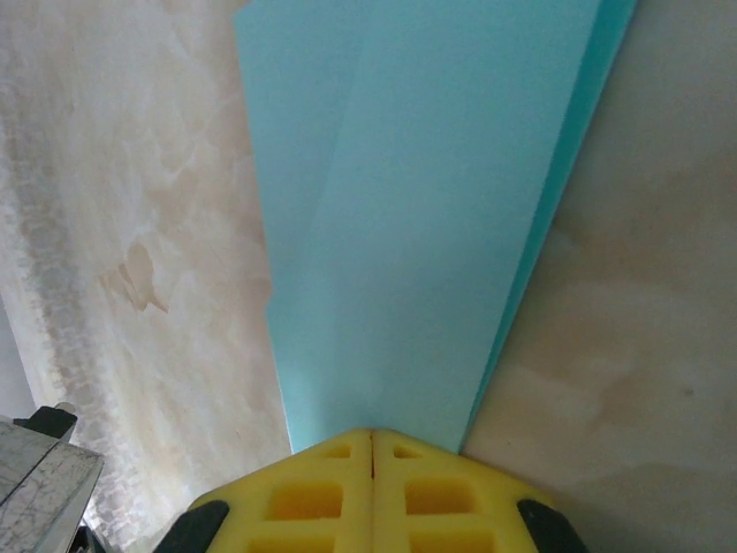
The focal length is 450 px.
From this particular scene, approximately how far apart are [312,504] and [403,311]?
0.114 ft

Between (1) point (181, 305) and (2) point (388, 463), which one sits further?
(1) point (181, 305)

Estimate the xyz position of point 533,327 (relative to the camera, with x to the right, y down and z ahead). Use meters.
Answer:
(0.023, 0.006, 0.063)

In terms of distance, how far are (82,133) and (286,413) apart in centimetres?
14.8

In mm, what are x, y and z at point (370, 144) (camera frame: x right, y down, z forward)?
(0, -23, 75)

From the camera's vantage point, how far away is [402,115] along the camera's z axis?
0.069m

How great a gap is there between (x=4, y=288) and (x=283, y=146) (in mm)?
576

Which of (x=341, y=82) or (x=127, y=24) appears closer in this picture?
(x=341, y=82)

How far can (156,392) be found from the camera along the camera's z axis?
0.636ft

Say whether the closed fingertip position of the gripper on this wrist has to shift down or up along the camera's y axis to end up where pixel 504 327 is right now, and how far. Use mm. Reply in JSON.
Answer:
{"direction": "up", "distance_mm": 29}

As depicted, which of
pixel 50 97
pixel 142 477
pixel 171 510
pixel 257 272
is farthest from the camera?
pixel 142 477

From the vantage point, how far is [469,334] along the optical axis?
2.79 inches

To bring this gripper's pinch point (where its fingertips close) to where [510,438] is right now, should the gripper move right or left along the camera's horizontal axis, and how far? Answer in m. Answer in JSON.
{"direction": "right", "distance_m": 0.021}

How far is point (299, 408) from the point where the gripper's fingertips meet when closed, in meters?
0.024

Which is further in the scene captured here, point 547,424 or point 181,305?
point 181,305

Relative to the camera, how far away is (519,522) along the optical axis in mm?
59

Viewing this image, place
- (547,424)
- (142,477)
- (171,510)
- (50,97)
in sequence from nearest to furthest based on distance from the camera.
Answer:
(547,424) → (50,97) → (171,510) → (142,477)

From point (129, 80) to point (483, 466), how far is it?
14.4cm

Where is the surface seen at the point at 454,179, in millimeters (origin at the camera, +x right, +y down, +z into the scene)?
(12, -15, 66)

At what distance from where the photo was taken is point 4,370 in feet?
1.957

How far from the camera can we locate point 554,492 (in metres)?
0.067

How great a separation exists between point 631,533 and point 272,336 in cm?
8.1

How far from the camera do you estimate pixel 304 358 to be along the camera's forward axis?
104mm

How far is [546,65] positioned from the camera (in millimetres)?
53

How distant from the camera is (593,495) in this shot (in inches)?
2.47

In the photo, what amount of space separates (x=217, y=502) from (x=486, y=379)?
0.044 meters

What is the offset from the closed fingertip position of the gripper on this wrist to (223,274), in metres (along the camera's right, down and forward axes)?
(-0.040, -0.037, 0.030)
